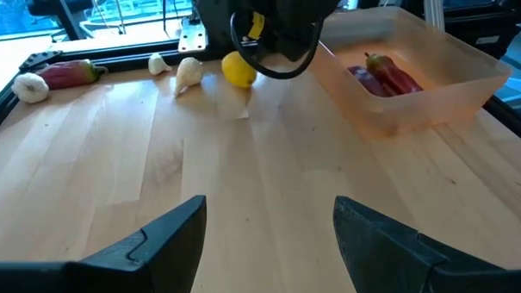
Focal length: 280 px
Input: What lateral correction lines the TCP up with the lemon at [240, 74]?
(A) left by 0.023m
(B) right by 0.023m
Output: A
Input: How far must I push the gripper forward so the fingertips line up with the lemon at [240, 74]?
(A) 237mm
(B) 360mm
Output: B
